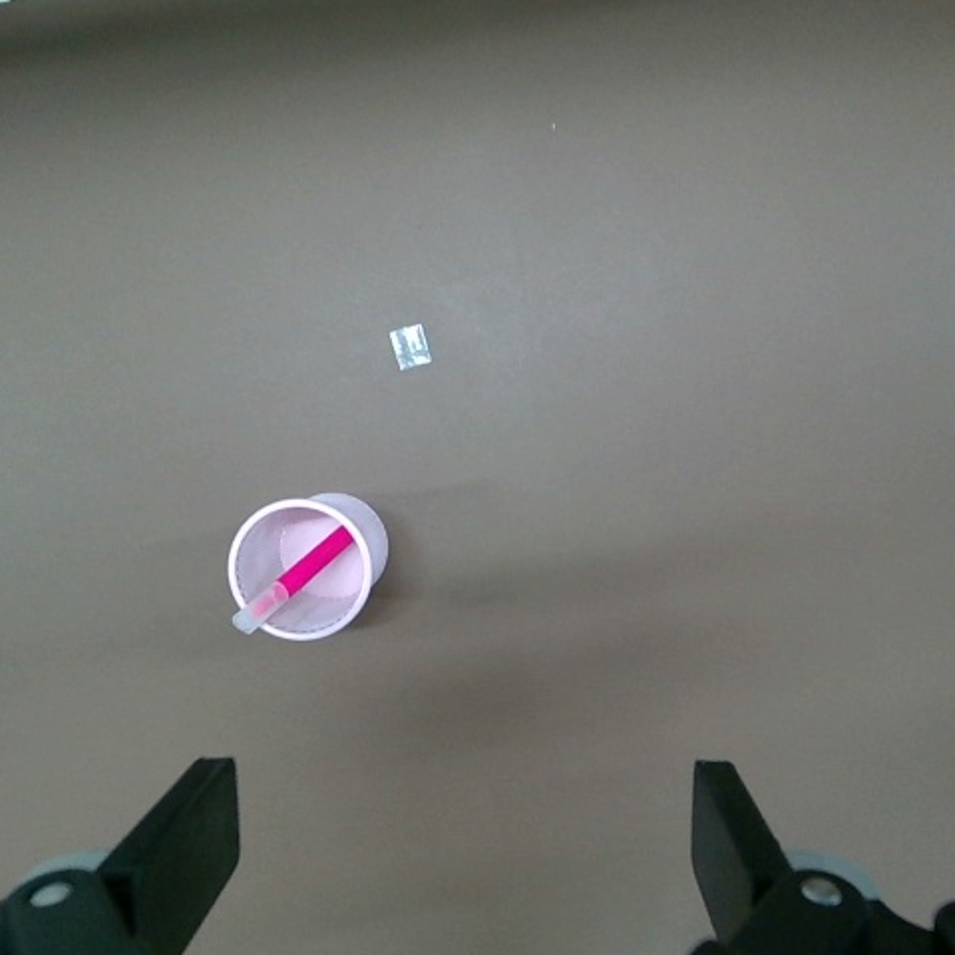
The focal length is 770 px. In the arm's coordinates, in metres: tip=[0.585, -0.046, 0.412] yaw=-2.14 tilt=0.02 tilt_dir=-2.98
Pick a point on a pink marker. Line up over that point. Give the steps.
Pink marker: at (315, 562)
Where the gripper would land: (496, 513)
Offset right in the image ~ -0.123 m
Offset up in the image ~ -0.024 m
Image right, in the arm's axes = (cos(yaw), sin(yaw)) = (cos(-2.14), sin(-2.14)) = (-0.539, -0.842)
Image up, in the arm's axes = (-sin(yaw), cos(yaw)) = (0.842, -0.539)
Move = offset right * image right + offset up * image up = -0.123 * (-0.539, -0.842) + (-0.024) * (0.842, -0.539) = (0.046, 0.117) m
Goal = tip + move = (0.585, -0.046) + (0.046, 0.117) = (0.631, 0.071) m
Length of the move = sqrt(0.046**2 + 0.117**2) = 0.126 m
Lined up before moving (within 0.02 m)? 0.126 >= 0.02, so no
